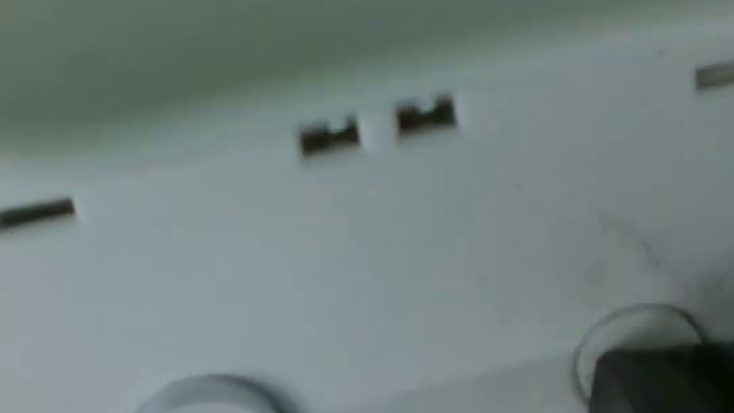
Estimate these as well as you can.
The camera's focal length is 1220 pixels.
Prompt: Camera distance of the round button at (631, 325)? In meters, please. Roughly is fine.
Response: 0.12 m

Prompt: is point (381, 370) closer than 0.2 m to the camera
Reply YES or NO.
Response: YES

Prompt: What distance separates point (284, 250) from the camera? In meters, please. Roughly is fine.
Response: 0.11 m

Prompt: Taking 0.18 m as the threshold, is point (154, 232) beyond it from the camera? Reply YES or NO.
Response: NO

